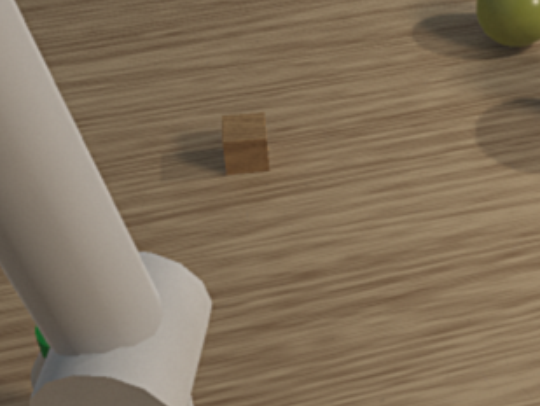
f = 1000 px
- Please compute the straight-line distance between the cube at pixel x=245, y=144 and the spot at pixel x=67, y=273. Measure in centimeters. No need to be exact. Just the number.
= 41
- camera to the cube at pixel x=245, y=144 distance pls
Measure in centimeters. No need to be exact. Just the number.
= 77
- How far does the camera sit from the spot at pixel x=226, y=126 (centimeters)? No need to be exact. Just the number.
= 78
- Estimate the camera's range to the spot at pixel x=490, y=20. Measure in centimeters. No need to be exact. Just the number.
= 86
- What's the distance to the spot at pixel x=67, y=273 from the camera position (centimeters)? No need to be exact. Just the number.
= 37
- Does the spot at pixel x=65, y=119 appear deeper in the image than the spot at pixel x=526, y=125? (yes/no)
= no
